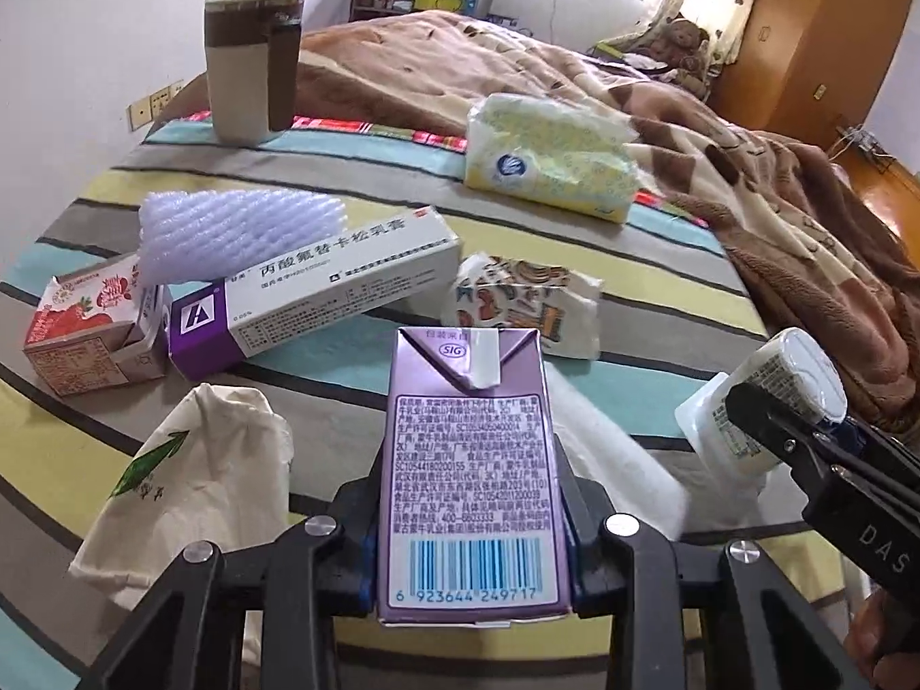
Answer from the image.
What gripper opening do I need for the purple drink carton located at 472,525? Roughly 3.7 centimeters.
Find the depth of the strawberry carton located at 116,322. Roughly 11.9 centimeters.
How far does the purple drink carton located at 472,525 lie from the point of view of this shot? Roughly 7.8 centimeters.
